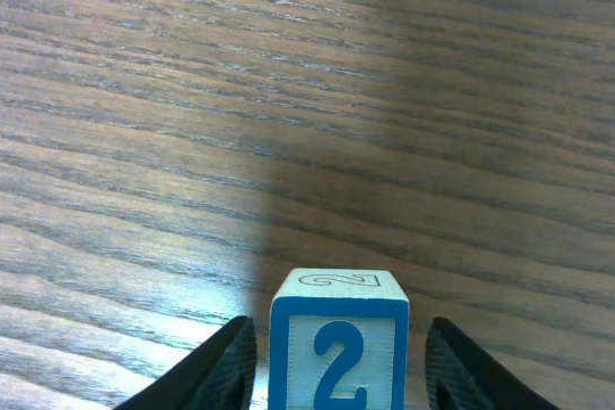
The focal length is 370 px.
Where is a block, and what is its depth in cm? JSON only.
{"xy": [338, 324], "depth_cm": 7.7}
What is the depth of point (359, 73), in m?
0.11
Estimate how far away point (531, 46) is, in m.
0.11
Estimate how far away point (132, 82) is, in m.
0.11
